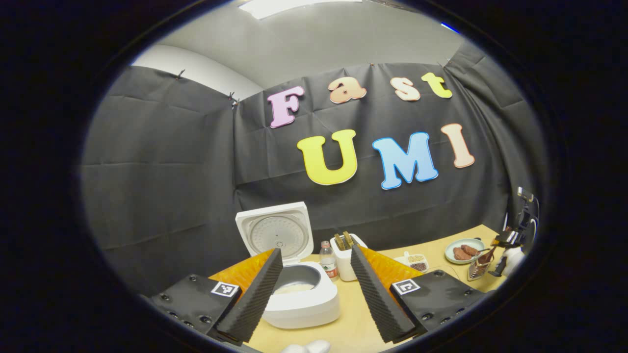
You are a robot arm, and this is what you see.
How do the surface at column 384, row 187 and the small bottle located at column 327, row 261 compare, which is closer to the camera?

small bottle located at column 327, row 261

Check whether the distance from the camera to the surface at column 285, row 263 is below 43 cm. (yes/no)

no

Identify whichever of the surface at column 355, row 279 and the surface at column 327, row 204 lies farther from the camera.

surface at column 327, row 204

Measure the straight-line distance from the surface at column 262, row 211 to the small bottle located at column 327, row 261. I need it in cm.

35.5

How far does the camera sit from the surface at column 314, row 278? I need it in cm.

47.8

